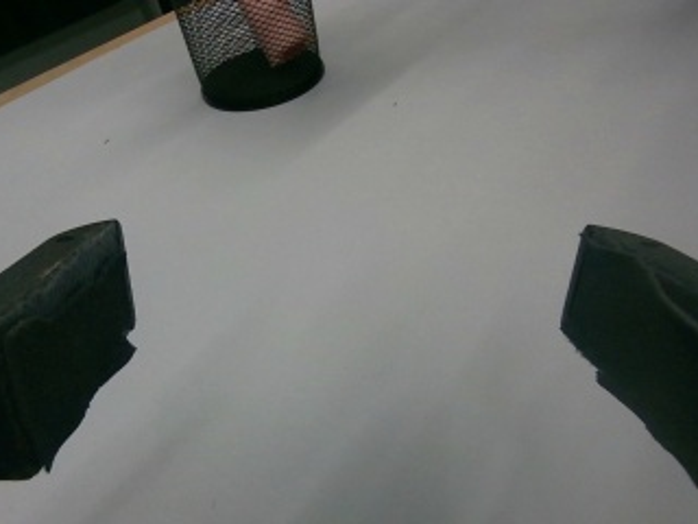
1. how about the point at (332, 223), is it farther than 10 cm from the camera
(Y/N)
Y
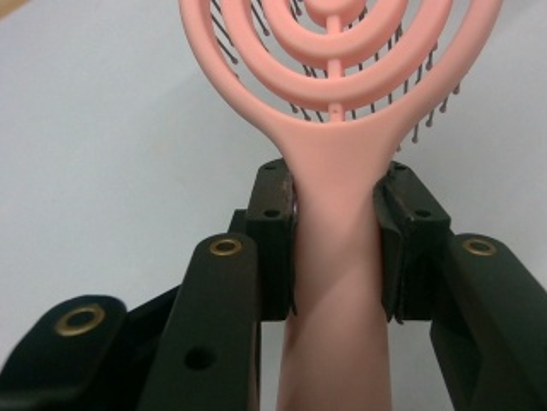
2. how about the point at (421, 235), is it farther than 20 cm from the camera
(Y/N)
N
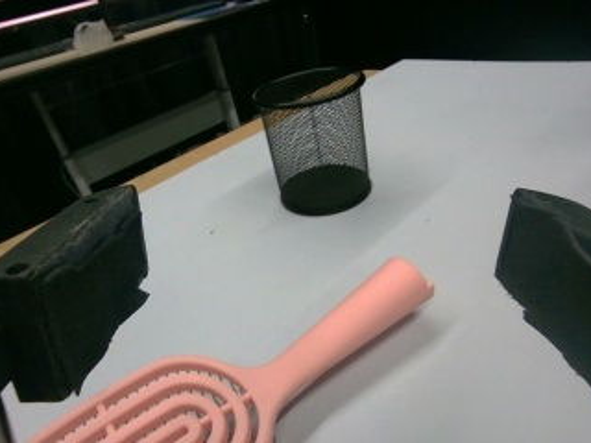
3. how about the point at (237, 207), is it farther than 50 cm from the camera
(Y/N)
N
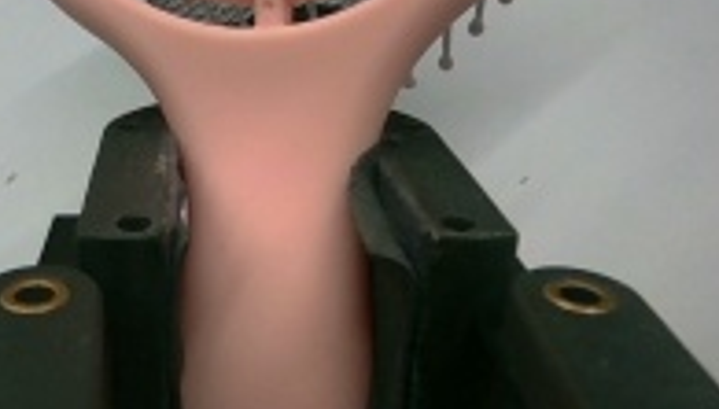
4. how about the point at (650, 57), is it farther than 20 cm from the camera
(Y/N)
Y
